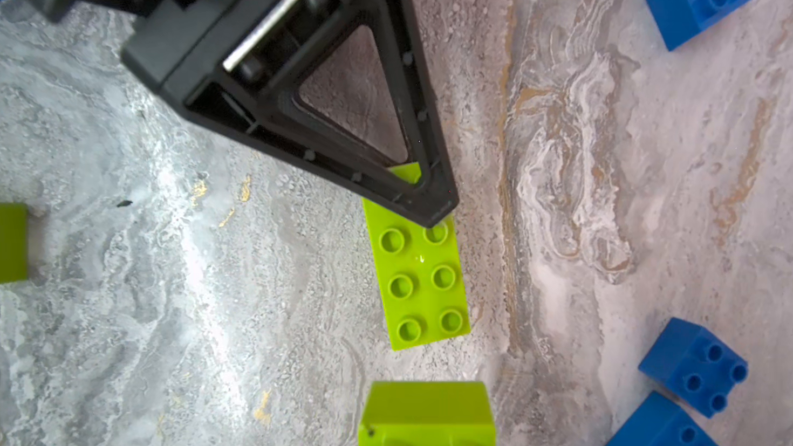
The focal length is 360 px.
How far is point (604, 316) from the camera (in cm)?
18.6
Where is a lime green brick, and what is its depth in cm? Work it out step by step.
Location: (416, 253)
Edges: (377, 276), (459, 259)
Apparent span = sqrt((459 - 377)^2 + (276 - 259)^2) = 84 px
Real span ≈ 3.1 cm
Distance = focal length * real span / apparent span = 360 * 3.1 / 84 = 13.3 cm
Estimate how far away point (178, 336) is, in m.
0.169
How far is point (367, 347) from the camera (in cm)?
17.7
